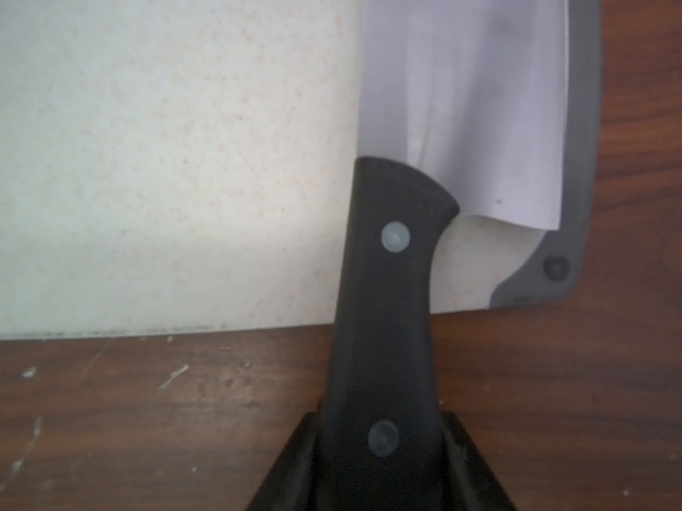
Q1. What's the camera depth reading for point [444, 127], in centimeters?
A1. 8.9 cm

Q2. please estimate depth for point [614, 60]
Measure in centimeters.
A2. 10.0 cm

Q3. Is distance camera to point [134, 305] smaller than 18 cm?
A3. yes

Q4. How far off is point [322, 344] from whoever took this picture, in centimeters?
A4. 10.0 cm

Q5. From this vantage point, how far off is point [387, 94], in centimeters?
A5. 9.1 cm

Q6. What is the distance between the camera and point [27, 364], in centimeters?
A6. 10.7 cm

